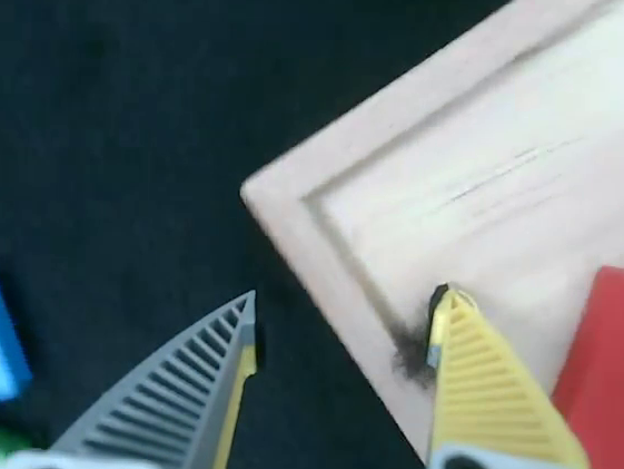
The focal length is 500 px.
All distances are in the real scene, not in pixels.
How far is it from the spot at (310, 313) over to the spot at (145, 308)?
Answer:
4.3 centimetres
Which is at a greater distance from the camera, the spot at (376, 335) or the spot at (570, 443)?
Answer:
The spot at (376, 335)
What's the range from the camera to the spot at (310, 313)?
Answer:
12.8 centimetres
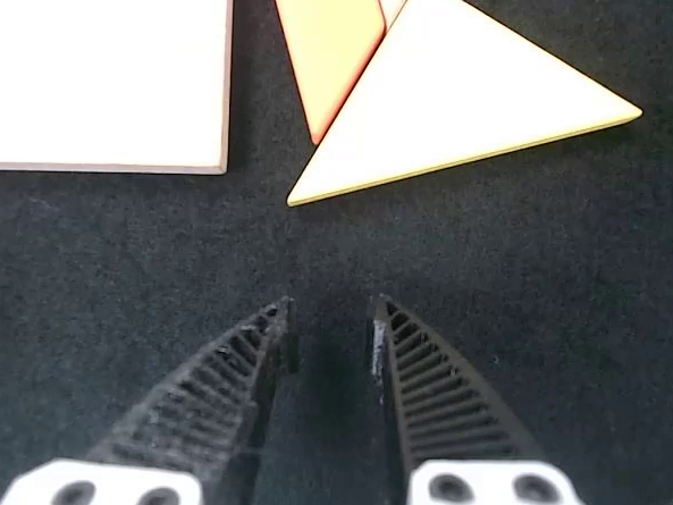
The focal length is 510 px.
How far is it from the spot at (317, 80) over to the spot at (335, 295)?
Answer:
5.8 centimetres
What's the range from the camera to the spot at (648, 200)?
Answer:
14.5 centimetres
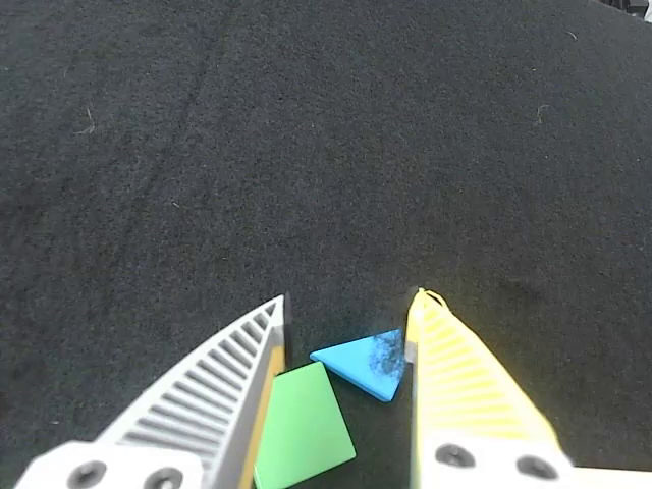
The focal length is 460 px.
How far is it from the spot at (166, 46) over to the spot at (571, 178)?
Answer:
21.2 centimetres
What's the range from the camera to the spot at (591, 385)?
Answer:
19.4 centimetres
